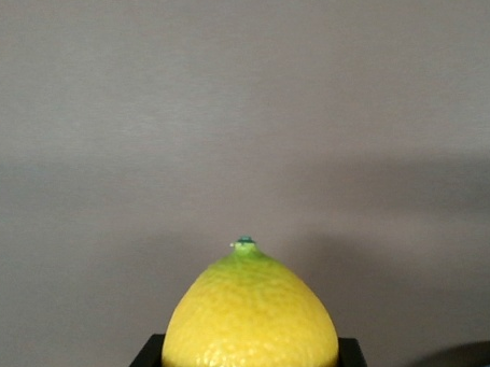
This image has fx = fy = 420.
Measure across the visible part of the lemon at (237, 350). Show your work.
Physical size ≈ 5.7 cm
Opposite edges: (163, 350), (337, 350)
Size in the image = 337 - 163 = 174 px
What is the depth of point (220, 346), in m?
0.12
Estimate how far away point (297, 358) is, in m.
0.12
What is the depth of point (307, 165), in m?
0.23
